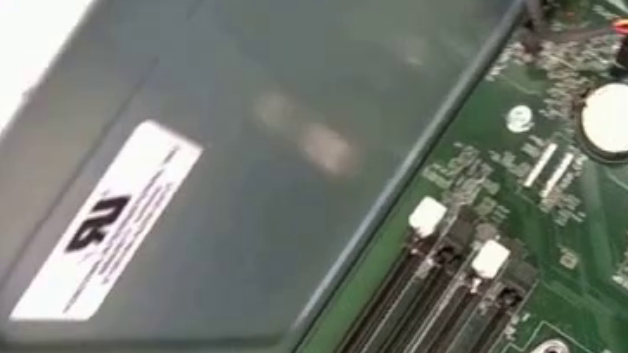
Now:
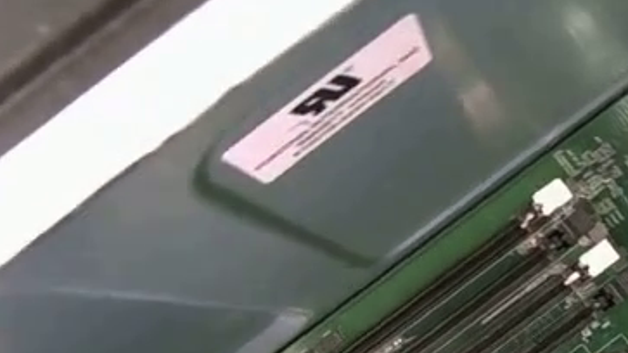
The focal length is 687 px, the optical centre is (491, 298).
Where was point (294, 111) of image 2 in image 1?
[70, 249]
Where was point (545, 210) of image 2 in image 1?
[425, 230]
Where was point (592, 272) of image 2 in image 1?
[489, 274]
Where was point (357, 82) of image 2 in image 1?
[126, 199]
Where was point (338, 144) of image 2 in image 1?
[148, 255]
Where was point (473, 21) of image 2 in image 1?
[227, 100]
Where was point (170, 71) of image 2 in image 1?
out of view
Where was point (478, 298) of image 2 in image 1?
[396, 334]
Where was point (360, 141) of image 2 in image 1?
[174, 244]
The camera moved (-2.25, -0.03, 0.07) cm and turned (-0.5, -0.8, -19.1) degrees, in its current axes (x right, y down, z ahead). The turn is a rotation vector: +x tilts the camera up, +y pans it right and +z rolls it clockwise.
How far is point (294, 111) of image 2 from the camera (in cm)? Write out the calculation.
Match in image 1: (70, 249)
Lens distortion: small
Without the rotation = (70, 249) rotated by (0.5, 0.8, 19.1) degrees = (122, 111)
Shift in x = 122 - 294 = -172 px
Pixels from centre = 122 - 491 = -369 px
Depth = (focal length · move right - pixels from centre · move ahead) / shift = (687 · (-2.25) - (-369) · 0.07) / (-172) = (-1545.75 - (-25.83)) / (-172) = -1519.92 / (-172) = 8.8 cm
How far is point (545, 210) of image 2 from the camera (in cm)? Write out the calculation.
Match in image 1: (425, 230)
Lens distortion: small
Without the rotation = (425, 230) rotated by (0.5, 0.8, 19.1) degrees = (461, 208)
Shift in x = 461 - 545 = -84 px
Pixels from centre = 461 - 491 = -30 px
Depth = (focal length · move right - pixels from centre · move ahead) / shift = (687 · (-2.25) - (-30) · 0.07) / (-84) = (-1545.75 - (-2.1)) / (-84) = -1543.65 / (-84) = 18.4 cm
